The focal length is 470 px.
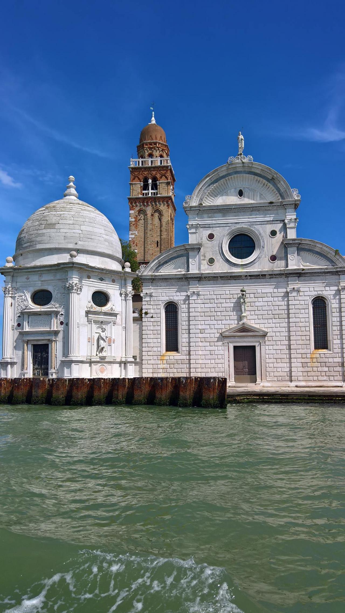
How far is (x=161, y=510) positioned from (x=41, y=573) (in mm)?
2003

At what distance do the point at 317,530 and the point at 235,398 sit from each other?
1498cm

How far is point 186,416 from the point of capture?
1573 cm

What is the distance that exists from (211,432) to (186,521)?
6.47m

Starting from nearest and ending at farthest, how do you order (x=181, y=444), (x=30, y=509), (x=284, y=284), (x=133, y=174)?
(x=30, y=509)
(x=181, y=444)
(x=284, y=284)
(x=133, y=174)

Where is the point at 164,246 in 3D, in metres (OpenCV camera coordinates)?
(-0.81, -5.73, 45.34)

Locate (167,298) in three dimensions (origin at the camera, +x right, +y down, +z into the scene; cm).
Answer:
(-26, -44, 2636)

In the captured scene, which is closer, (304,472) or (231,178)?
(304,472)

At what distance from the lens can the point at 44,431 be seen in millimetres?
12695

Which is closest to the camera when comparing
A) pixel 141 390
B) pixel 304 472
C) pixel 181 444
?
pixel 304 472

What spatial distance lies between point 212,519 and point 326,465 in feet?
11.7

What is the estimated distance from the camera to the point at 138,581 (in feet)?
14.9

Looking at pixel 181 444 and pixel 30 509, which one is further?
pixel 181 444

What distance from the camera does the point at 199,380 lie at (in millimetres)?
19031

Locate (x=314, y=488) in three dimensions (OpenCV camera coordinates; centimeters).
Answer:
(217, 278, 723)

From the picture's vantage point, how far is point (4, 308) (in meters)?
24.9

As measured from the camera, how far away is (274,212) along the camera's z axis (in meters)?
25.8

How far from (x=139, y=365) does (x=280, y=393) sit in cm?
895

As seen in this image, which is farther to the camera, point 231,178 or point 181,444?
point 231,178

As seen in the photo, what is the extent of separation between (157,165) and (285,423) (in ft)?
125

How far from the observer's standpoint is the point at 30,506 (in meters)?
6.58

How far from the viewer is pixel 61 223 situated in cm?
2659

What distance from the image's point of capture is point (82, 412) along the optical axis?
56.7 feet
